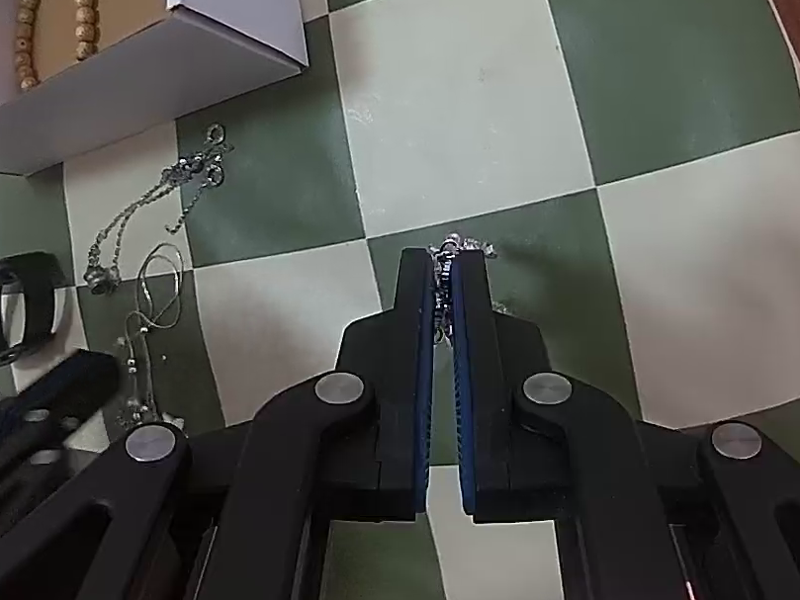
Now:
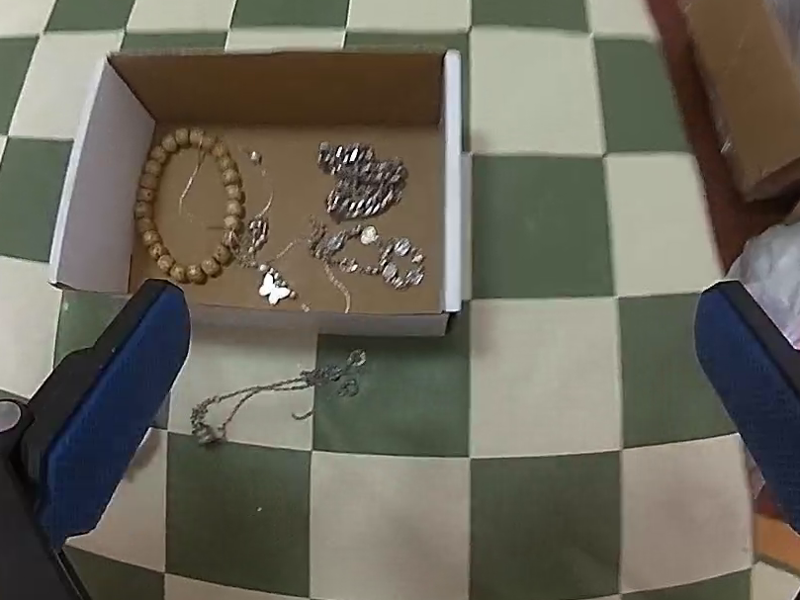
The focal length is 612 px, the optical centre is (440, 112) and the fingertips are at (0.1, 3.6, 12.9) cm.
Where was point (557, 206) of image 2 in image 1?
out of view
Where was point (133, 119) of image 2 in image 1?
out of view
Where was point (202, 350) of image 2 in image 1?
[79, 180]
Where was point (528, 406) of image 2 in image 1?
[432, 141]
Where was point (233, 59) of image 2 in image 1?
out of view
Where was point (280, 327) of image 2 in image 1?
[131, 124]
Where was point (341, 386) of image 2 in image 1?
[205, 177]
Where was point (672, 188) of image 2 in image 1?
out of view
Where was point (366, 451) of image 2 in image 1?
[248, 254]
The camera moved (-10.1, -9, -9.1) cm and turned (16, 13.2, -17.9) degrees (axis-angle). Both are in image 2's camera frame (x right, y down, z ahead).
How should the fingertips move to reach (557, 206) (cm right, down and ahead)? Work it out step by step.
Match in image 1: out of view, so can't triangulate
Depth by eye ≈ 32.2 cm
Right of the camera ≈ 6.3 cm
Down from the camera ≈ 5.0 cm
Offset = (right, down, depth) - fingertips = (6.3, 5.0, 32.2) - (0.1, 3.6, 12.9) = (6.2, 1.4, 19.3) cm
Would the fingertips close on that exact spot? no
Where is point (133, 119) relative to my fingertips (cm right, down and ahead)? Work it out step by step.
Match in image 1: out of view, so can't triangulate
Depth by eye ≈ 30.8 cm
Right of the camera ≈ -17.0 cm
Down from the camera ≈ 0.4 cm
Offset = (right, down, depth) - fingertips = (-17.0, 0.4, 30.8) - (0.1, 3.6, 12.9) = (-17.1, -3.2, 17.9) cm
Would the fingertips close on that exact spot? no
